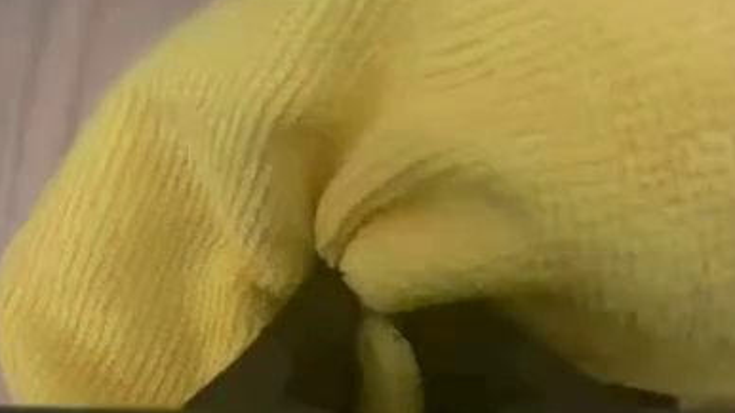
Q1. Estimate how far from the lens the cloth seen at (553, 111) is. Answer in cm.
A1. 8.5

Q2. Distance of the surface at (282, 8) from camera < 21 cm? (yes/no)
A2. Yes.

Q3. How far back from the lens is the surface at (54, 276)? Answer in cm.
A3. 8.5

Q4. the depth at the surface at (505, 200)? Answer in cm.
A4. 8.6

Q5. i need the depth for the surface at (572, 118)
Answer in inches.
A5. 3.3

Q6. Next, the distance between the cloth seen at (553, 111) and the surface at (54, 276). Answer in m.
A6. 0.073

